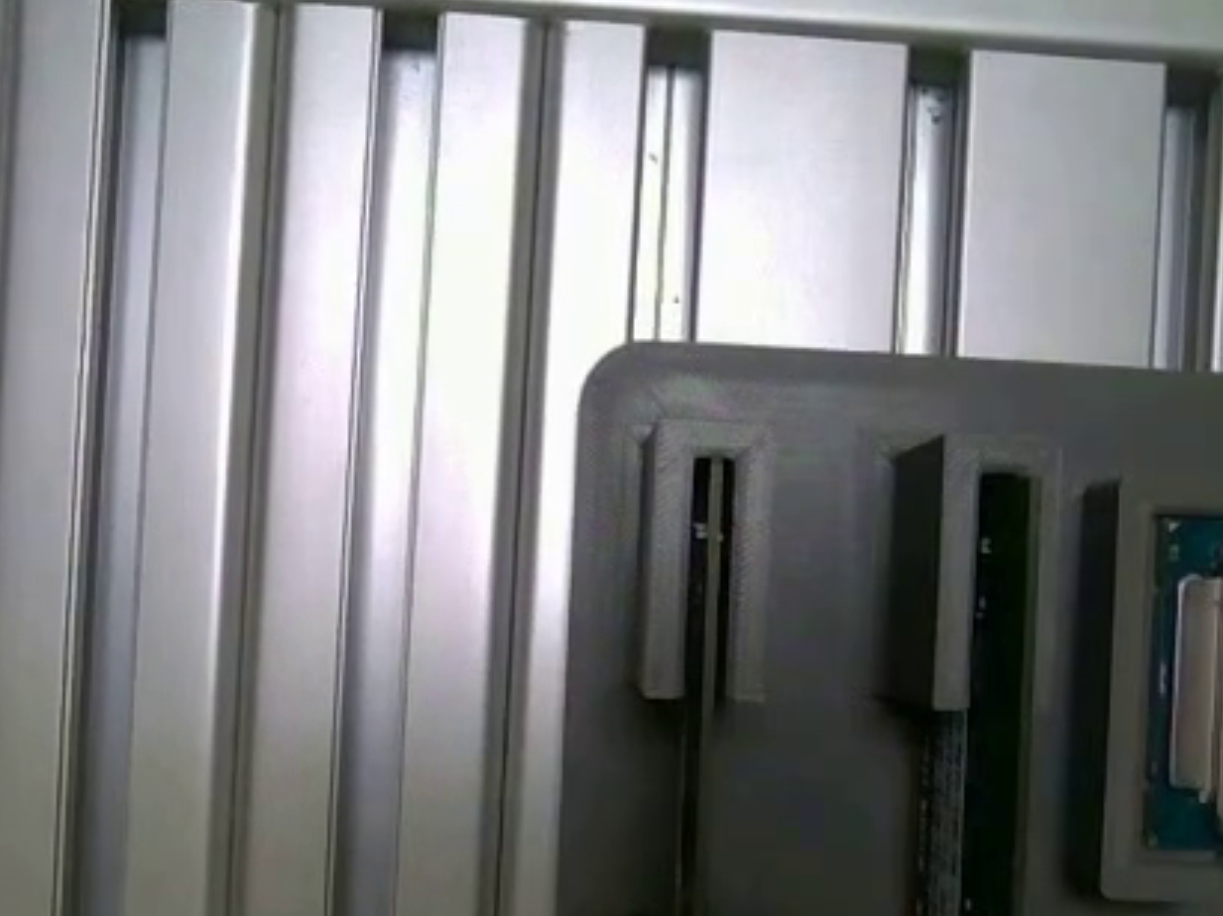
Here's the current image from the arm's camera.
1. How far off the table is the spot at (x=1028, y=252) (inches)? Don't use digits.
Zero inches.
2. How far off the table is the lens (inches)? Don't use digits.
Seven inches.
